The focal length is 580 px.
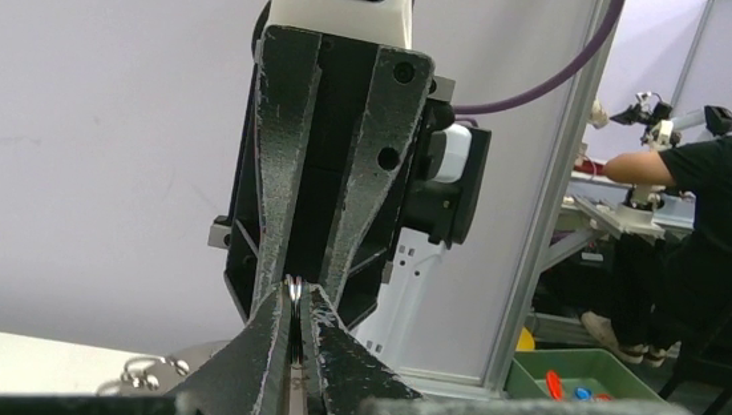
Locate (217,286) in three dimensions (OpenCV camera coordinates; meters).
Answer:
(-0.231, 0.122, 0.869)

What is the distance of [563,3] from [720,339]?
1523 mm

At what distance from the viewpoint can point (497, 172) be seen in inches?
32.78

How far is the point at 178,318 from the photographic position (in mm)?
880

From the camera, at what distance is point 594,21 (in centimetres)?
76.6

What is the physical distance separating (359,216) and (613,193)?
2551 mm

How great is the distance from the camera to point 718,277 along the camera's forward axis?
182.0cm

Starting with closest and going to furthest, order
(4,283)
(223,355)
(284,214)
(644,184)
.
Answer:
(223,355)
(284,214)
(4,283)
(644,184)

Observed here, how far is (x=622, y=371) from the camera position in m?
0.97

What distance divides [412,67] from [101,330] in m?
0.83

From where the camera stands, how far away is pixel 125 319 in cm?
87.4

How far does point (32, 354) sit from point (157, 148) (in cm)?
34.6

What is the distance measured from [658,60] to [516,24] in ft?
9.45

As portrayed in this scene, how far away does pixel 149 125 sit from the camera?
78.6cm

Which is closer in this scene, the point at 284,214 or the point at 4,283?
the point at 284,214

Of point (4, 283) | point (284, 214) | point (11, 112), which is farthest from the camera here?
point (4, 283)

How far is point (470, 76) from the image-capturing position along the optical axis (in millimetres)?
785

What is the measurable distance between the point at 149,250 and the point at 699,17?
329.5cm

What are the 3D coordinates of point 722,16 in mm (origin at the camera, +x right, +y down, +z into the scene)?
(1825, -982, 3191)

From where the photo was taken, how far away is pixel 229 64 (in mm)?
769

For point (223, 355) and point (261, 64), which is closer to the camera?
point (223, 355)

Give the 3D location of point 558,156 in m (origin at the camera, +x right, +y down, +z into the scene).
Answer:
(0.258, -0.069, 0.814)

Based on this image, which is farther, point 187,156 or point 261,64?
point 187,156
